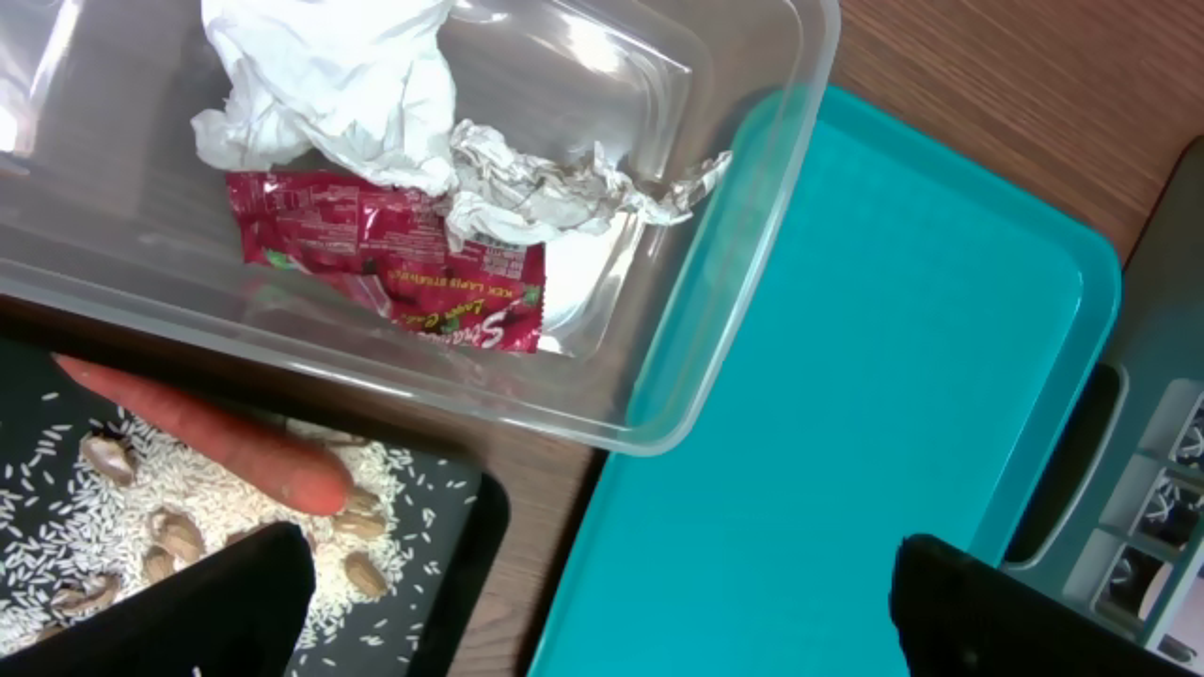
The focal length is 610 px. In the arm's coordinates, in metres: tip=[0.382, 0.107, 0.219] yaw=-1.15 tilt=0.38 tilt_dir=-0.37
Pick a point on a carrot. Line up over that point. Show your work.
Carrot: pixel (290, 469)
Going straight down, the gripper lands at: (487, 342)
Gap right in the picture: about -0.086 m
Gap up in the picture: about -0.057 m
Picture right, in the arm's axes = (cos(yaw), sin(yaw)) = (cos(-1.15), sin(-1.15)) = (0.408, -0.913)
Picture up, in the arm's axes = (-sin(yaw), cos(yaw)) = (0.913, 0.408)
Move = gap right * picture right + gap up * picture up = -0.086 * (0.408, -0.913) + (-0.057) * (0.913, 0.408) = (-0.087, 0.055) m
Target = tip + move = (0.382, 0.107) + (-0.087, 0.055) = (0.295, 0.162) m
Distance to move = sqrt((-0.087)^2 + 0.055^2) = 0.103 m
Lined up before moving (within 0.02 m)? 0.103 >= 0.02, so no
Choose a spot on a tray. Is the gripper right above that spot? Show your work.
Tray: pixel (930, 318)
Going straight down, the gripper lands at: (487, 342)
Gap right in the picture: about 0.276 m
Gap up in the picture: about -0.004 m
Picture right, in the arm's axes = (cos(yaw), sin(yaw)) = (cos(-1.15), sin(-1.15)) = (0.408, -0.913)
Picture up, in the arm's axes = (-sin(yaw), cos(yaw)) = (0.913, 0.408)
Move = gap right * picture right + gap up * picture up = 0.276 * (0.408, -0.913) + (-0.004) * (0.913, 0.408) = (0.109, -0.254) m
Target = tip + move = (0.382, 0.107) + (0.109, -0.254) = (0.491, -0.147) m
Distance to move = sqrt(0.109^2 + (-0.254)^2) = 0.276 m
Lined up (within 0.02 m)? 0.276 >= 0.02, so no
